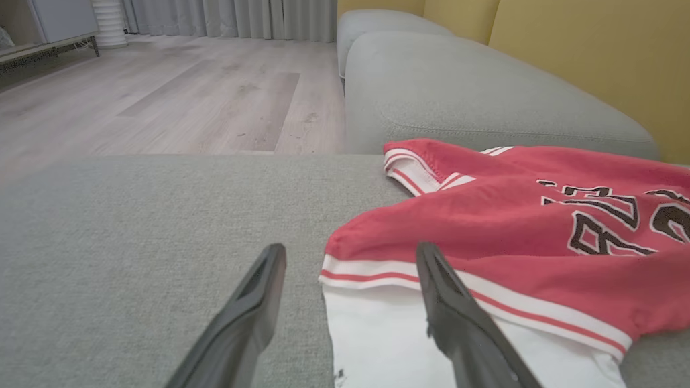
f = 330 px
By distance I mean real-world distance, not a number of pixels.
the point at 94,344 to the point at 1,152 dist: 1473mm
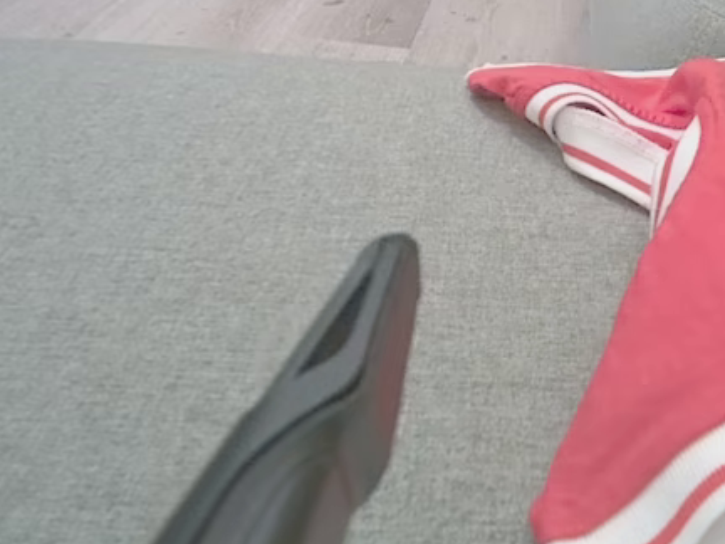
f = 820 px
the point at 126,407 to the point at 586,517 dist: 112mm
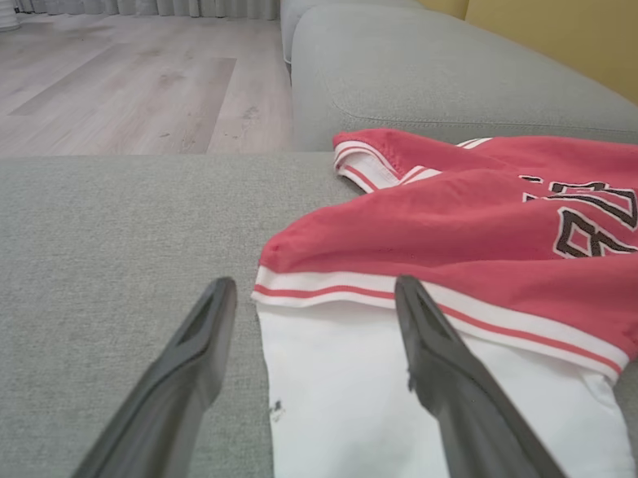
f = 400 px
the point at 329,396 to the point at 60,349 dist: 115mm
